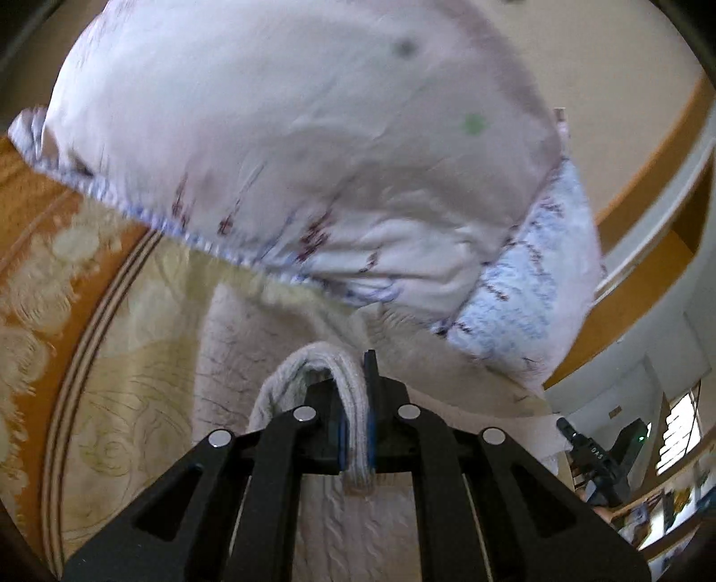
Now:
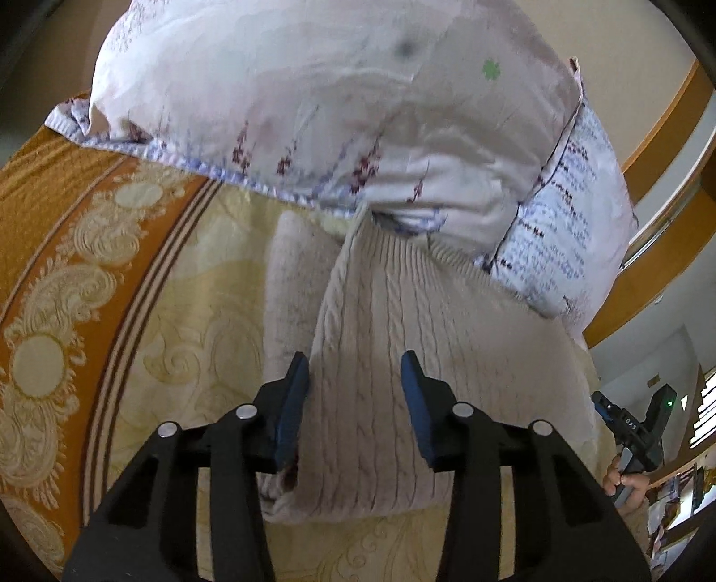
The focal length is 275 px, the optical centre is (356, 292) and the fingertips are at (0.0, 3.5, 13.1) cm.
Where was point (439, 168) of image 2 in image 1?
[400, 234]
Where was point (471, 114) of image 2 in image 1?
[444, 176]
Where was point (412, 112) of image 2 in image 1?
[376, 173]
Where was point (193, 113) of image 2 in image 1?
[131, 157]
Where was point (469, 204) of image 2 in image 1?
[429, 273]
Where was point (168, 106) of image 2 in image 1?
[108, 145]
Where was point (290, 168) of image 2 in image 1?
[232, 230]
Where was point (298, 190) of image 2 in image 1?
[241, 252]
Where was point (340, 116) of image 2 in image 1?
[290, 175]
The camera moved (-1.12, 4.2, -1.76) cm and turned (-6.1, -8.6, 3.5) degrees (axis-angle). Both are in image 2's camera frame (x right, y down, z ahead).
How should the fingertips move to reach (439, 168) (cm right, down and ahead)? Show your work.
Match in image 1: (400, 234)
Lens distortion: too large to triangulate
Depth by eye ≈ 23.7 cm
Right of the camera ≈ 8.0 cm
Down from the camera ≈ -12.0 cm
Offset = (right, down, depth) - fingertips = (8.0, -12.0, 23.7) - (0.0, 3.5, 13.1) = (8.0, -15.5, 10.6) cm
Between the fingers? no
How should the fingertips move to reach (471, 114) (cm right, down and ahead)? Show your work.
Match in image 1: (444, 176)
Lens distortion: too large to triangulate
Depth by eye ≈ 19.6 cm
Right of the camera ≈ 10.5 cm
Down from the camera ≈ -16.2 cm
Offset = (right, down, depth) - fingertips = (10.5, -16.2, 19.6) - (0.0, 3.5, 13.1) = (10.5, -19.7, 6.5) cm
Between the fingers? no
